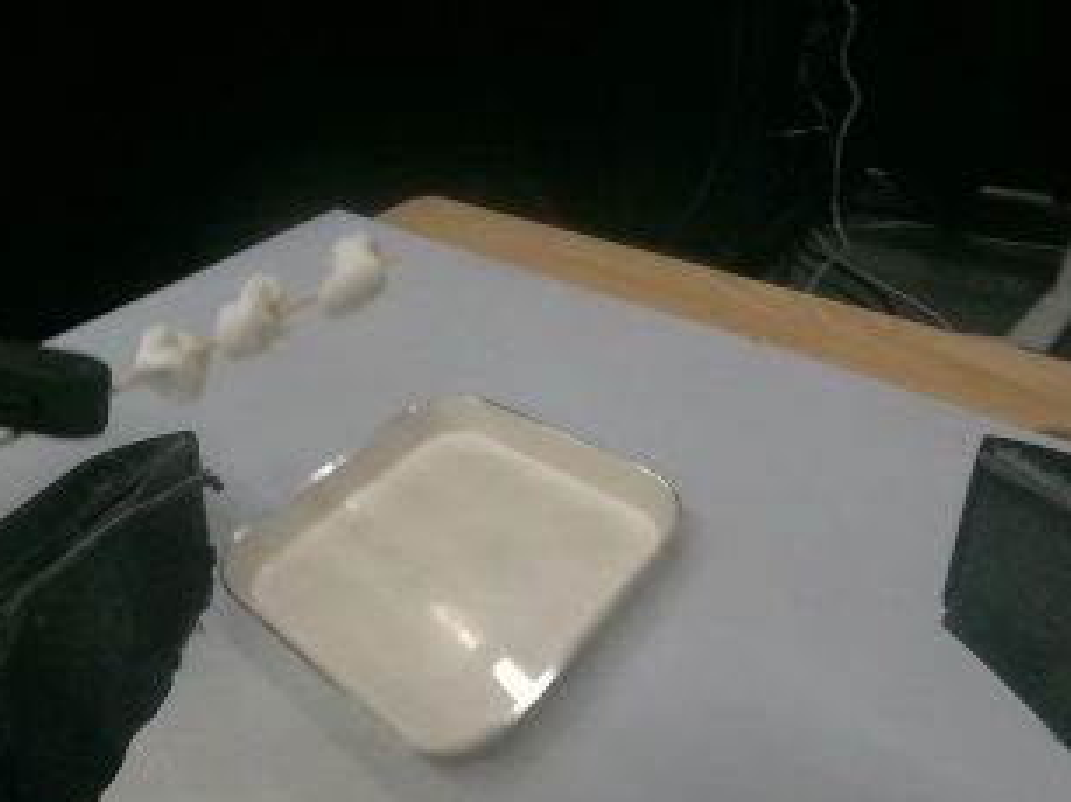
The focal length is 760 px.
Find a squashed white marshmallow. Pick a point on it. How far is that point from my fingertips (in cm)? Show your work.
Where the fingertips would meet: pixel (559, 464), depth ≈ 11.2 cm
Squashed white marshmallow: pixel (250, 323), depth ≈ 22.7 cm
Ahead = object depth - fingertip depth = 22.7 - 11.2 = 11.5 cm
Right of the fingertips ≈ -8.3 cm
Down from the fingertips ≈ -3.5 cm
Total distance = √(ahead² + right² + down²) = √(11.5² + (-8.3)² + (-3.5)²) = 14.6 cm
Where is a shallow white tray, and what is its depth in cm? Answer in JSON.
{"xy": [442, 569], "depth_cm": 31.4}
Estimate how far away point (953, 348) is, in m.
0.424
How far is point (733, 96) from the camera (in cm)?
145.1
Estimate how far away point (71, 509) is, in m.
0.069
